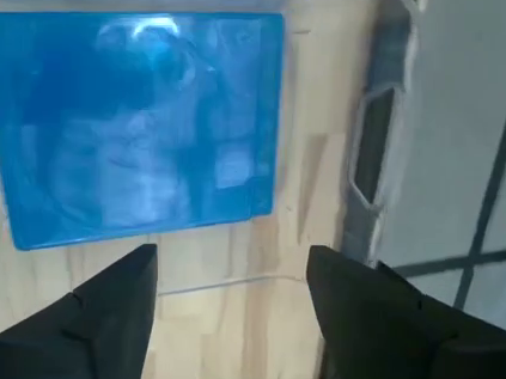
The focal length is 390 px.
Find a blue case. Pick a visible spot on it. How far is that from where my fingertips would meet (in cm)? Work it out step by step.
Where the fingertips would meet: at (236, 258), depth ≈ 10.9 cm
Blue case: at (130, 96), depth ≈ 23.3 cm
Forward = object depth - fingertip depth = 23.3 - 10.9 = 12.4 cm
Right of the fingertips ≈ -5.1 cm
Down from the fingertips ≈ -7.6 cm
Distance = sqrt(forward^2 + right^2 + down^2) = sqrt(12.4^2 + (-5.1)^2 + (-7.6)^2) = 15.4 cm
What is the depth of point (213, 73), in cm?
23.9
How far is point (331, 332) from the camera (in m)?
0.090
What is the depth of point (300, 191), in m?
0.335
